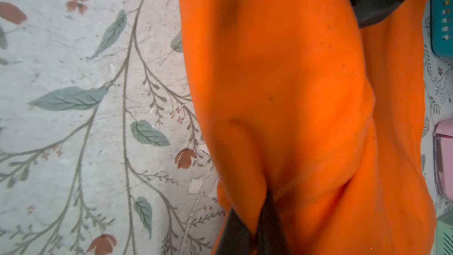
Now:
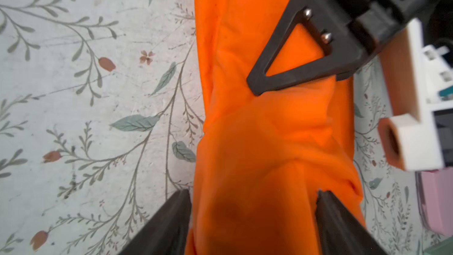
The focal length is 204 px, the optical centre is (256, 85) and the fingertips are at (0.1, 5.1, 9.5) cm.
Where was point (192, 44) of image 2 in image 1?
out of view
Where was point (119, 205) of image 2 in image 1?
[59, 209]
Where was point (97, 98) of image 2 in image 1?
[2, 65]
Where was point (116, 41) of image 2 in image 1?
out of view
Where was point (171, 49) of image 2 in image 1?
out of view
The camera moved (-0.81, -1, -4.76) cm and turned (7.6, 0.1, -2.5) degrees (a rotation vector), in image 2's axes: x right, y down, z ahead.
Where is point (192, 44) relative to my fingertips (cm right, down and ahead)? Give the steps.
Match in image 1: out of view, so can't triangulate
Depth ≈ 17.9 cm
Right of the camera ≈ -5.7 cm
Down from the camera ≈ -3.4 cm
Offset = (right, down, depth) - fingertips = (-5.7, -3.4, 17.9) - (0.1, 5.1, 9.5) = (-5.8, -8.5, 8.4) cm
If I closed now, would that point be between the fingertips? no
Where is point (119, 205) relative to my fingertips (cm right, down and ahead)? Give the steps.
Match in image 1: (59, 209)
Lens distortion: small
Without the rotation = (59, 209) rotated by (-7.6, -0.1, 2.5) degrees = (33, 240)
Parallax in x = 33 - 119 = -86 px
Pixels from centre = 33 - 256 = -223 px
Depth = (focal length * move right - pixels from centre * move ahead) / parallax = (204 * (-0.81) - (-223) * (-4.76)) / (-86) = (-165.24 - 1061.48) / (-86) = -1226.72 / (-86) = 14.3 cm
Right of the camera ≈ -9.7 cm
Down from the camera ≈ 7.9 cm
Offset = (right, down, depth) - fingertips = (-9.7, 7.9, 14.3) - (0.1, 5.1, 9.5) = (-9.8, 2.8, 4.8) cm
If I closed now, would that point be between the fingertips? no
